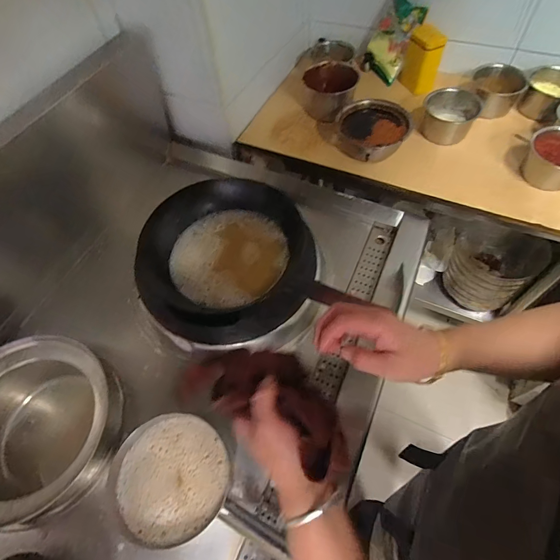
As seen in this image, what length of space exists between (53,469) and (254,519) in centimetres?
45.7

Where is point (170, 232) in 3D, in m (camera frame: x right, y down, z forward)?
(-0.239, -0.103, 0.764)

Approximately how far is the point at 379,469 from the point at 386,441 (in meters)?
0.094

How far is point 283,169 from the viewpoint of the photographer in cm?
106.4

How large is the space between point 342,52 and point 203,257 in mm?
861

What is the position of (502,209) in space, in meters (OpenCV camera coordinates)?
(0.511, -0.162, 0.802)

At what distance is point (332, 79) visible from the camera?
3.457 feet

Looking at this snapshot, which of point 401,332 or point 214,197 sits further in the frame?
point 214,197

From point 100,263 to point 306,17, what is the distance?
3.665 feet

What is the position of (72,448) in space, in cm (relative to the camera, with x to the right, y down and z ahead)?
(-44.5, 36.2, 75.2)

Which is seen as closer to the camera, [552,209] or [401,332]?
[401,332]

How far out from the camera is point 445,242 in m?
1.383

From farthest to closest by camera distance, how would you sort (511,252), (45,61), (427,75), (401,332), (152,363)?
(511,252)
(427,75)
(45,61)
(152,363)
(401,332)

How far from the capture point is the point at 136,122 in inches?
40.56

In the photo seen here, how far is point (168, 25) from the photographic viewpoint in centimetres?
82.5

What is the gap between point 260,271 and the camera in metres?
0.766

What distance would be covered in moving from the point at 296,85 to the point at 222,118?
0.293m

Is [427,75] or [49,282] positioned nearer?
[49,282]

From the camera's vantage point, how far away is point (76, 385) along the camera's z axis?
2.587 ft

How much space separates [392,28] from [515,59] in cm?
35.7

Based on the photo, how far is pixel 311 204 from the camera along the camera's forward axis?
3.033 feet

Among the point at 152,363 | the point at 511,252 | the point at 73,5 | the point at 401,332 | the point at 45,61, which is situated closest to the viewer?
the point at 401,332

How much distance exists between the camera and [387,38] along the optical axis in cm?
108.7
